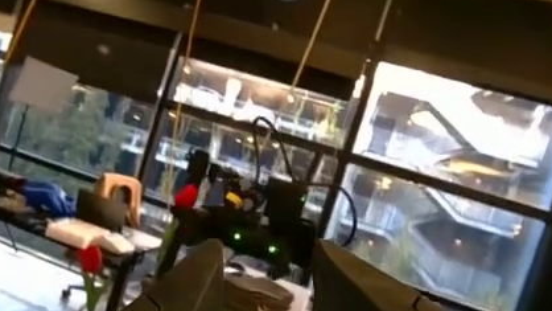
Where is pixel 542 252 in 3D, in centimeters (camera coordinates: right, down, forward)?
(200.1, 73.6, 338.5)

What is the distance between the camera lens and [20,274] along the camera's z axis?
306.0cm

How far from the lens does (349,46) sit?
3459mm

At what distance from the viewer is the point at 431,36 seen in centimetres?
340.6

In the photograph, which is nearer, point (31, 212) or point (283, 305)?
point (283, 305)

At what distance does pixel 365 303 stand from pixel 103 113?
3.94 meters

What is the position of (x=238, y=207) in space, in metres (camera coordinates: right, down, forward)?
(-0.058, 0.078, 0.642)

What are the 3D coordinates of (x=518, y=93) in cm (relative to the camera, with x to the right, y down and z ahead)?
(175.5, -44.6, 333.1)

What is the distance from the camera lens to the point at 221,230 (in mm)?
632

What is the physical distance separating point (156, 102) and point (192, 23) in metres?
0.72

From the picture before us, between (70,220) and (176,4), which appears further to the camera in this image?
(176,4)

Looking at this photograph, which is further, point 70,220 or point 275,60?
point 275,60

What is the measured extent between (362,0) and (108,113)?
2294mm

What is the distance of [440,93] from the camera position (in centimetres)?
349.5

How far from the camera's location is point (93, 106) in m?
3.68

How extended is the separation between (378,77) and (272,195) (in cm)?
308.9

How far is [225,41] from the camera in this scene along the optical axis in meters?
3.52

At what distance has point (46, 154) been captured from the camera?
3681 mm

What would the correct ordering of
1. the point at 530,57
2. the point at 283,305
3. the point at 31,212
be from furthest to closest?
the point at 530,57
the point at 31,212
the point at 283,305

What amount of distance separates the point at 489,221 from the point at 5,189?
135.02 inches

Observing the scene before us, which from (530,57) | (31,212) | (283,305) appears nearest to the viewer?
(283,305)

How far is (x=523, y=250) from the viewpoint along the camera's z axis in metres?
3.41

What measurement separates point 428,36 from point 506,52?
0.56m
